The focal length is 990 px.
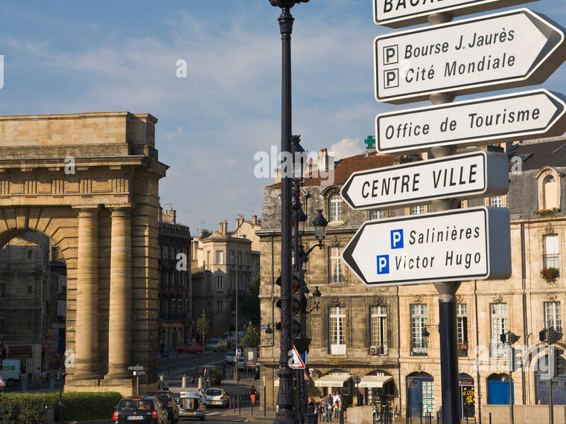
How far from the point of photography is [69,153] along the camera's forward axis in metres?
48.5

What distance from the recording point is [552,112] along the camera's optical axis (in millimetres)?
6707

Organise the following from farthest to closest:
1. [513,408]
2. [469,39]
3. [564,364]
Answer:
[564,364] → [513,408] → [469,39]

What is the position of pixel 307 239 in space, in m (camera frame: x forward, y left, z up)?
(57.57, -1.41, -1.63)

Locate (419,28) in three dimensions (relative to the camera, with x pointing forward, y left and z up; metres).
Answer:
(7.45, -1.04, 1.39)

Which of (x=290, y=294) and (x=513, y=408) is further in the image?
(x=513, y=408)

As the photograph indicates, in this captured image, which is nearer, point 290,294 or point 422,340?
point 290,294

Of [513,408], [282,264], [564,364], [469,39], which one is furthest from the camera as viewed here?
[564,364]

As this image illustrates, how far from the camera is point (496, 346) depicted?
49.1m

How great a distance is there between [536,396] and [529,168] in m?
12.0

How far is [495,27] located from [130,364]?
42978mm

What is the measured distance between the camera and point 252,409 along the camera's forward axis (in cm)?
5499

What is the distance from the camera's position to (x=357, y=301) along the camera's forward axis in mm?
54079

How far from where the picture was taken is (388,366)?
5279 cm

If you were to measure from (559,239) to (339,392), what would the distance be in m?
14.7

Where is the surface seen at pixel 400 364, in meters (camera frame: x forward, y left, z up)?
(52.40, -6.23, -8.13)

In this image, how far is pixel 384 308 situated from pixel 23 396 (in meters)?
21.4

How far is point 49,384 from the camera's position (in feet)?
241

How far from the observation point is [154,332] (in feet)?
162

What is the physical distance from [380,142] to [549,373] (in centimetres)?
4074

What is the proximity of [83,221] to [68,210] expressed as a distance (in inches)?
52.0

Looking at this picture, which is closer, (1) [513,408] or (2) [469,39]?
(2) [469,39]

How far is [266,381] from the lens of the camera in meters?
55.7
